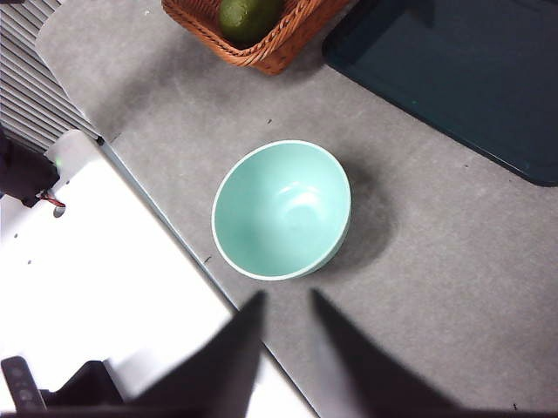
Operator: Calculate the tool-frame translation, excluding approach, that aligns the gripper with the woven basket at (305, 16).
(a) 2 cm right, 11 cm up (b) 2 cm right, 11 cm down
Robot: a
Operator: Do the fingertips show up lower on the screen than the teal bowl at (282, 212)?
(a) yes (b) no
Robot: a
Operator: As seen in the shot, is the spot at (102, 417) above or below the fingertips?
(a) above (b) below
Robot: b
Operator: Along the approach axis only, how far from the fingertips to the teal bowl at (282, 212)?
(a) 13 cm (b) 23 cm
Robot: b
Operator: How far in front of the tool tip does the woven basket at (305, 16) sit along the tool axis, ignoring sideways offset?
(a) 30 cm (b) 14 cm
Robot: a
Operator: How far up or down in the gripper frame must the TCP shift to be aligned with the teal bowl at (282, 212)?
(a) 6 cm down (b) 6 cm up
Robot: a
